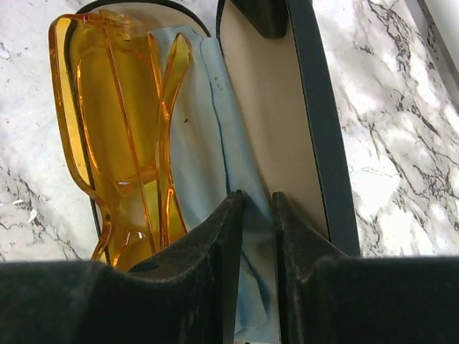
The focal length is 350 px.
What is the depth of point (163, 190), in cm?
14.1
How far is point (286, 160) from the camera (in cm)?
12.6
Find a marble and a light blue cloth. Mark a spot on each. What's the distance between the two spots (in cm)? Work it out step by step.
Marble: pixel (430, 196), depth ≈ 17.9 cm
Light blue cloth: pixel (212, 165), depth ≈ 15.0 cm
Gap across the image ≈ 11.0 cm
Depth gap = 17.9 - 15.0 = 2.9 cm
Straight-line distance = √(gap across the image² + depth gap²) = √(11.0² + 2.9²) = 11.4 cm
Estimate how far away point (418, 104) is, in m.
0.18
